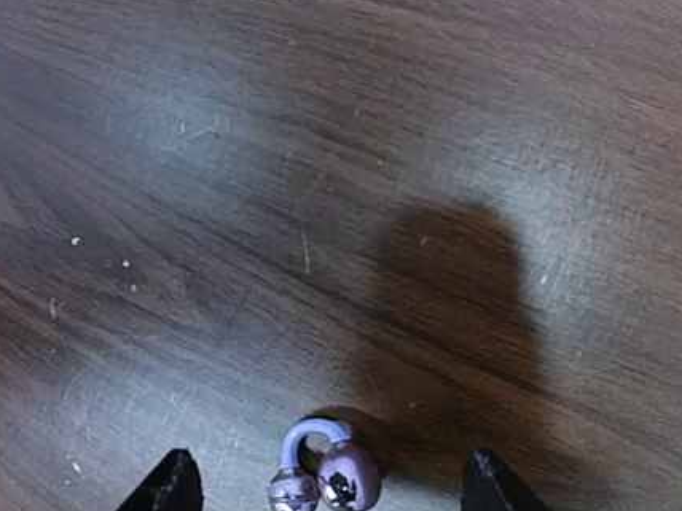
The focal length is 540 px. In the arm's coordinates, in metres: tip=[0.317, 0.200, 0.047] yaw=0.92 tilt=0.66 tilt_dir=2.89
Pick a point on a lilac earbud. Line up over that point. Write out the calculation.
Lilac earbud: at (348, 483)
Going straight down, the gripper lands at: (370, 437)
Gap right in the image ≈ -0.005 m
Gap up in the image ≈ -0.010 m
Image right, in the arm's axes = (cos(yaw), sin(yaw)) = (cos(0.92), sin(0.92)) = (0.606, 0.796)
Image up, in the arm's axes = (-sin(yaw), cos(yaw)) = (-0.796, 0.606)
Move = gap right × image right + gap up × image up = -0.005 × (0.606, 0.796) + (-0.010) × (-0.796, 0.606) = (0.005, -0.010) m
Goal = tip + move = (0.317, 0.200) + (0.005, -0.010) = (0.322, 0.190) m
Distance to move = √(0.005² + (-0.010)²) = 0.011 m
Already lined up (within 0.02 m)? 0.011 < 0.02, so yes
